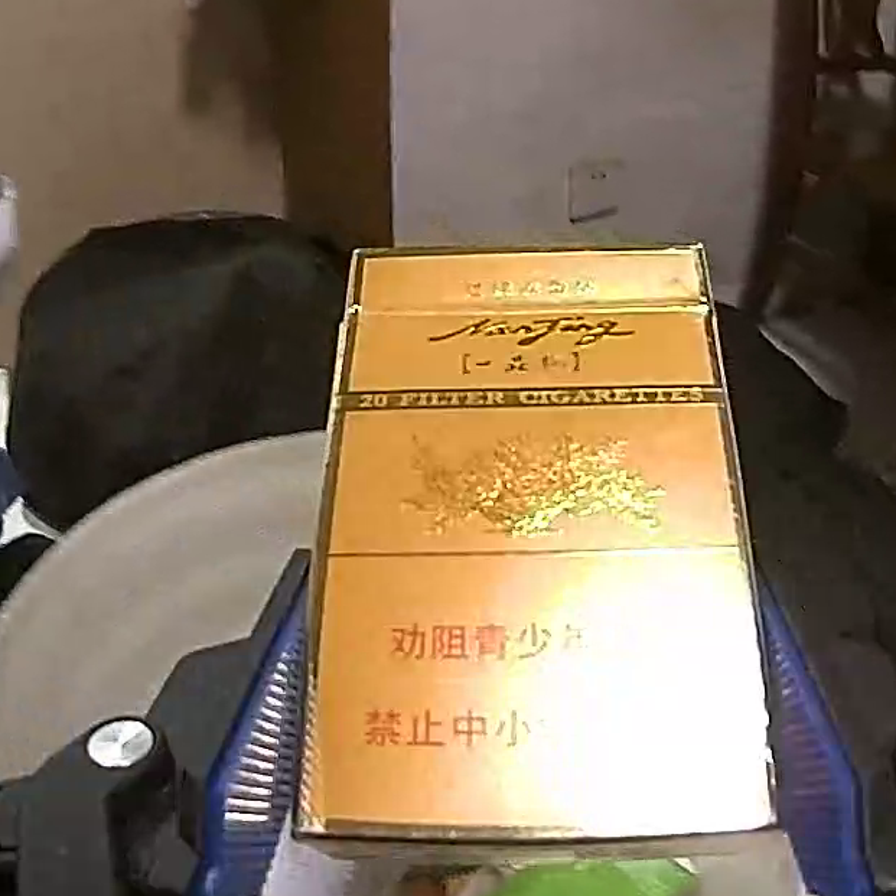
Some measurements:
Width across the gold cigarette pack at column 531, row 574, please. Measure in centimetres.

I'd say 5.3 centimetres.

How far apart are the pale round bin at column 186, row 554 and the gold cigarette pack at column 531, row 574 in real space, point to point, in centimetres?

Straight line: 24.4 centimetres.

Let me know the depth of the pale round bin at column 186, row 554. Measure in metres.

Roughly 0.304 metres from the viewpoint.

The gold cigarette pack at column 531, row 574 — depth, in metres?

Approximately 0.104 metres.

